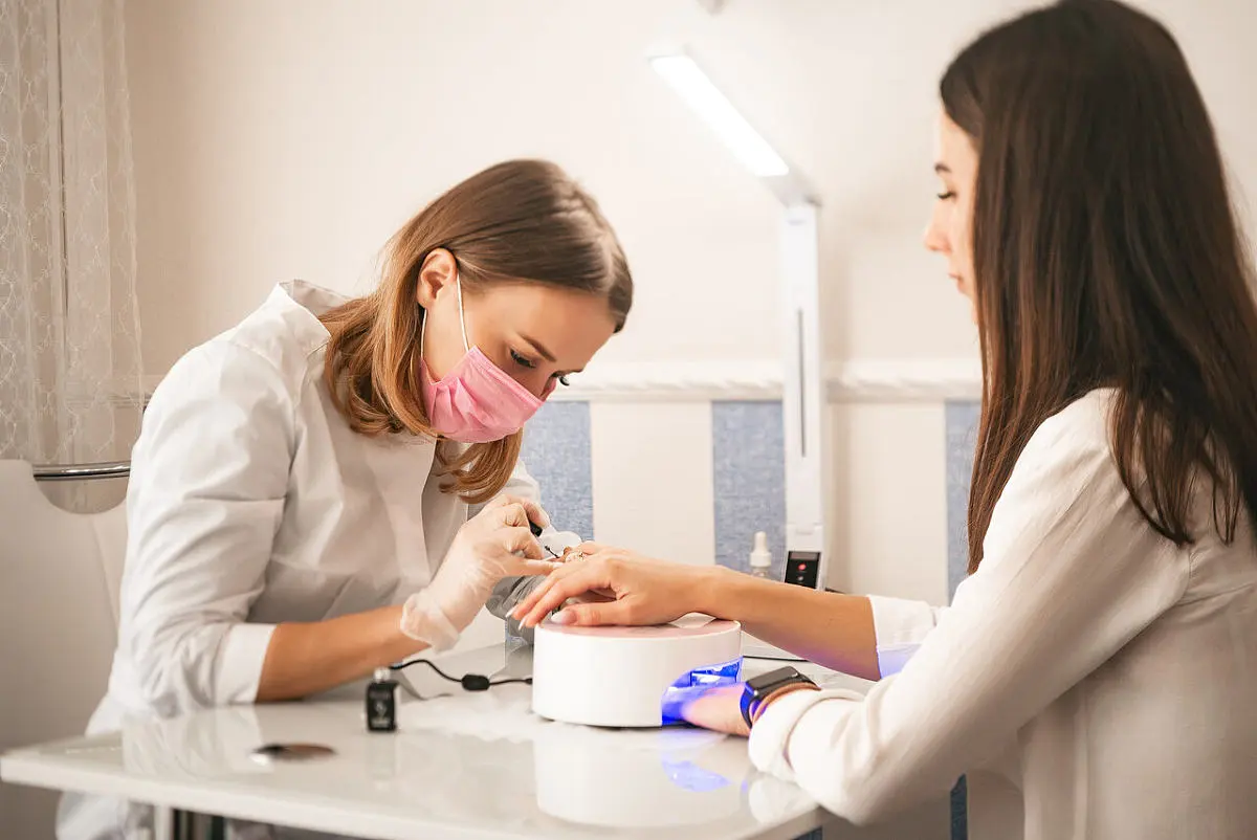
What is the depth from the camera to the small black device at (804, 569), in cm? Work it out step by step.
Opposite edges: (807, 550), (807, 587)
Real span across the view ≈ 5.8 cm
Span in pixels = 587 - 550 = 37 px
Focal length ≈ 1310 px
Distance = focal length × real span / span in pixels = 1310 × 5.8 / 37 = 205.4 cm
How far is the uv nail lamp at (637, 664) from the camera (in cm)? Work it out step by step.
Opposite edges: (531, 677), (741, 668)
Real span across the view ≈ 19.5 cm
Span in pixels = √((741 - 531)² + (677 - 668)²) = 210 px
Distance = focal length × real span / span in pixels = 1310 × 19.5 / 210 = 121.6 cm
